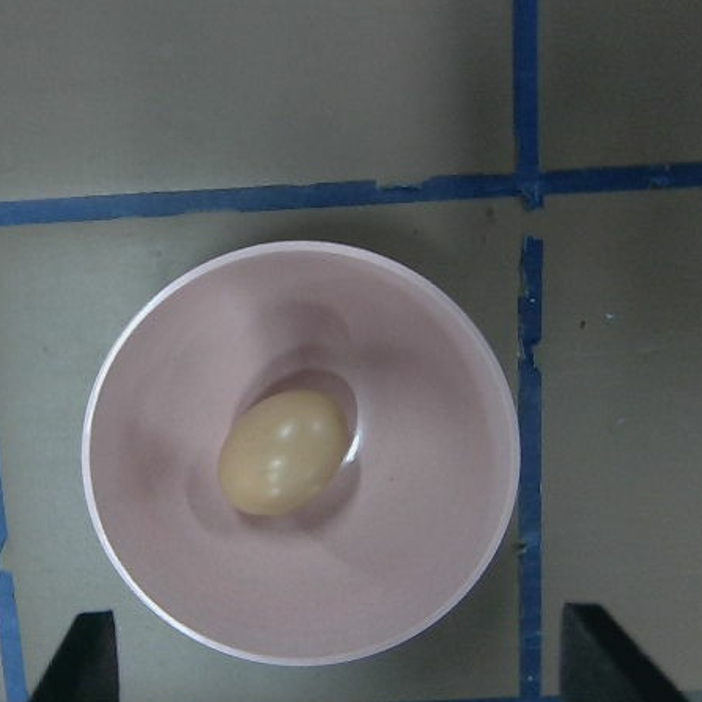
1. Could a parallel gripper set to 10 cm close around the egg?
yes
2. Ignore everything else; how wide is the pink bowl, in cm? Just the number.
15.2
3. How far apart, point to point, are the egg located at (284,449) and the pink bowl located at (343,576), in cm? Just the number.
6.3
4. Tell me the distance between the camera and the pink bowl. In cm, please. Just the number.
29.8
